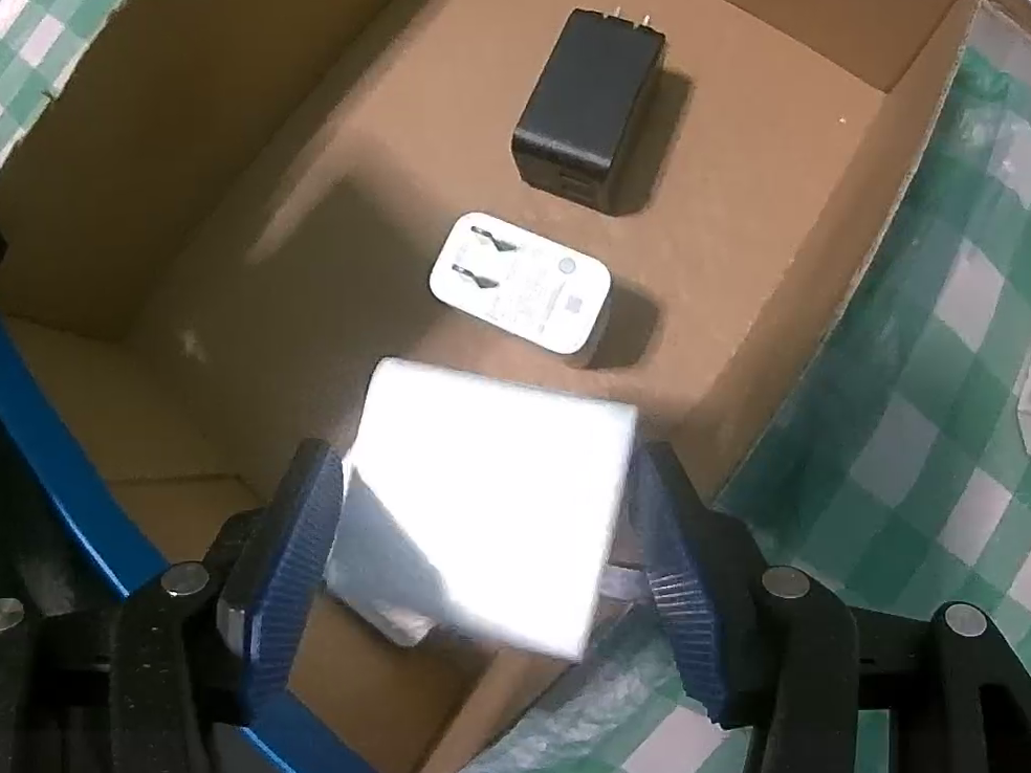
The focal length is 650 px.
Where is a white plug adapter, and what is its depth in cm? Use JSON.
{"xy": [521, 288], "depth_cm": 18.8}
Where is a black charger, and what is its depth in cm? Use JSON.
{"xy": [589, 110], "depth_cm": 21.4}
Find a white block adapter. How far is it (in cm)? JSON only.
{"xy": [484, 503], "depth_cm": 9.8}
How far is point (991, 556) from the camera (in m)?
0.19
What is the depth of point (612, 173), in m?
0.21
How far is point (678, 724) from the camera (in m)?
0.20
